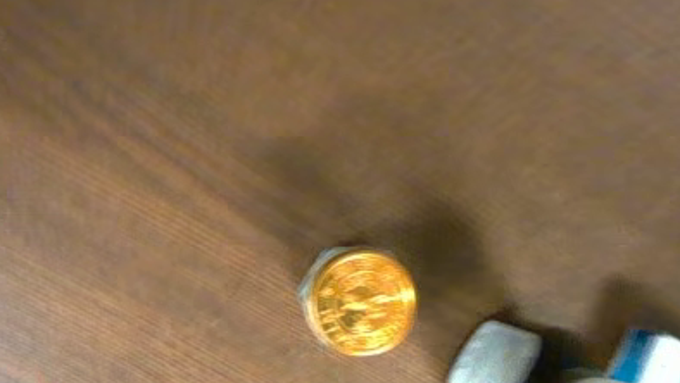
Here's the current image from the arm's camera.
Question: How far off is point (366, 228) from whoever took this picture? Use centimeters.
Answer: Depth: 26.4 cm.

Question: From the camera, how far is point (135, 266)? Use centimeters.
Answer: That's 24.9 cm.

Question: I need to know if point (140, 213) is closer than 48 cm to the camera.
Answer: Yes.

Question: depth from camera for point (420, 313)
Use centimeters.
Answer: Somewhere near 26.2 cm.

